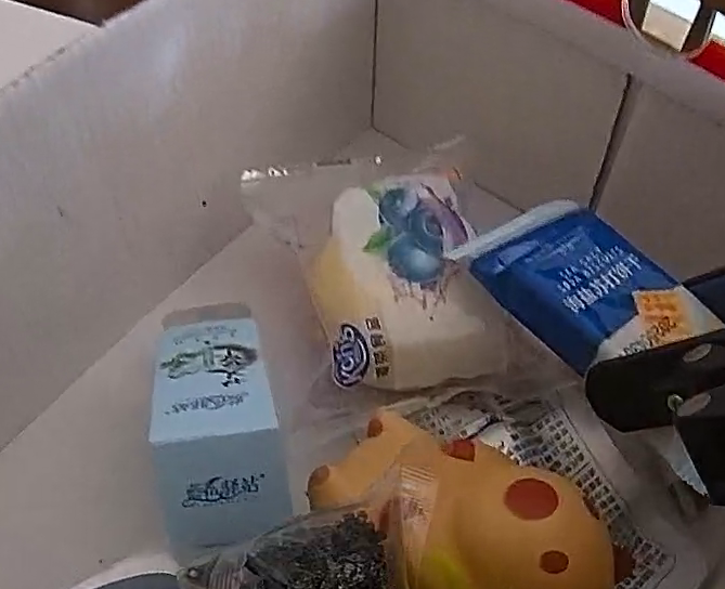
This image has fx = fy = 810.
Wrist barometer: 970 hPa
<question>Which sits in front relative to the camera, the light blue carton at column 214, row 423 or the blueberry bread packet at column 398, row 283?</question>
<answer>The light blue carton.</answer>
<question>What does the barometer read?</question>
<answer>970 hPa</answer>
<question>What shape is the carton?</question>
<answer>It is a rectangular box.</answer>
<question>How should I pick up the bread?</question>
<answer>Grip its clear packet gently so the soft bread inside isn't squashed.</answer>
<question>Which is farther away in this picture, the point at column 474, row 542 or the point at column 482, row 411?</question>
<answer>The point at column 482, row 411.</answer>
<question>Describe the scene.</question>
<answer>A white-walled box holds several items, including a light blue carton, a bread packet with a blueberry picture and an orange toy with reddish spots. A clear bag of dark dried pieces lies at the front. A black gripper is at the right, by a blue and white packet.</answer>
